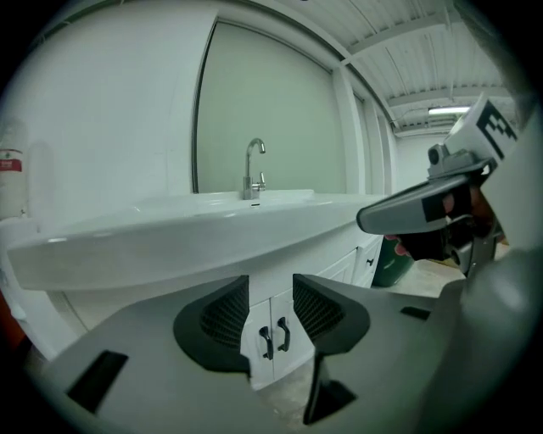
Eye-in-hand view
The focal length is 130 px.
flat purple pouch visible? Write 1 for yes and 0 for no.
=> 0
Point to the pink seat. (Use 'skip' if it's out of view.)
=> skip
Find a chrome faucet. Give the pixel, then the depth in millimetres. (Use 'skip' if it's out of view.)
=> (248, 188), 577 millimeters
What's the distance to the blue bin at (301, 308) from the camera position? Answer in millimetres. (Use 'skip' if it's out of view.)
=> skip
